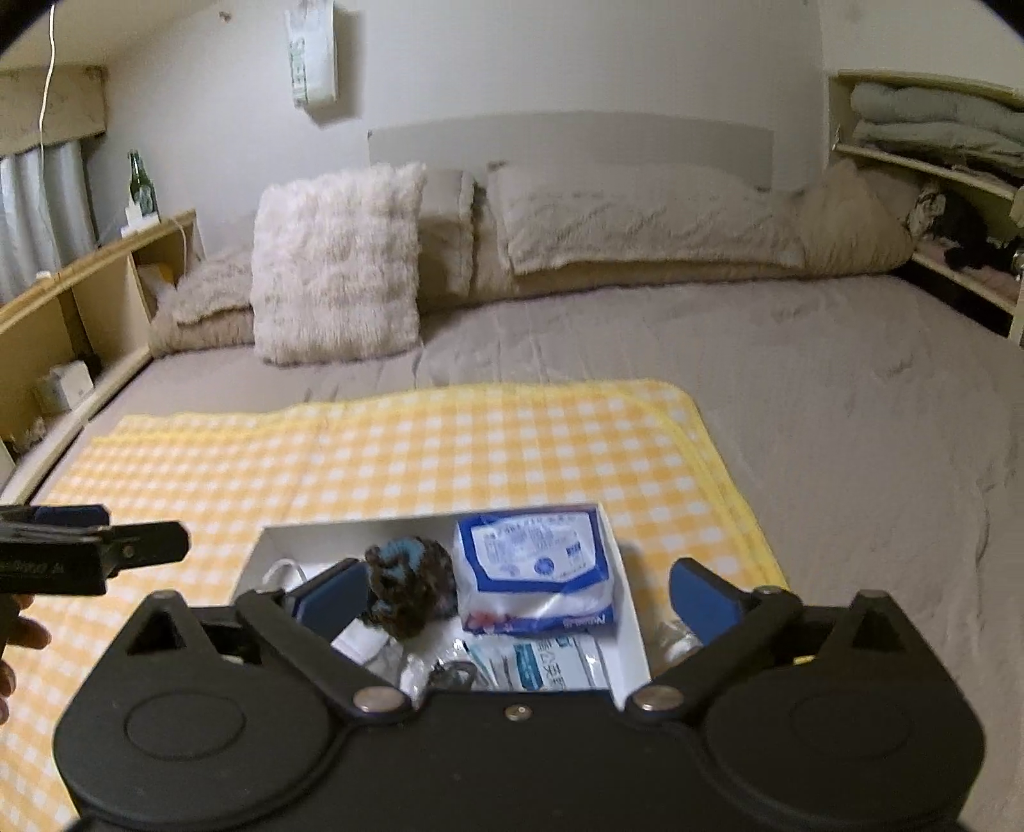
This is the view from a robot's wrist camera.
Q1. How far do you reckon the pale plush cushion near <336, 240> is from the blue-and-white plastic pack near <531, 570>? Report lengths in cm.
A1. 68.0 cm.

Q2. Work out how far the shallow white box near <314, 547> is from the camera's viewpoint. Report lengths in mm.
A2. 411 mm.

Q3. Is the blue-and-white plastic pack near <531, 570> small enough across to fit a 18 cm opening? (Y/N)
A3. Y.

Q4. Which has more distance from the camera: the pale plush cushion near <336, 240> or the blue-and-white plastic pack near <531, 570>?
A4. The pale plush cushion.

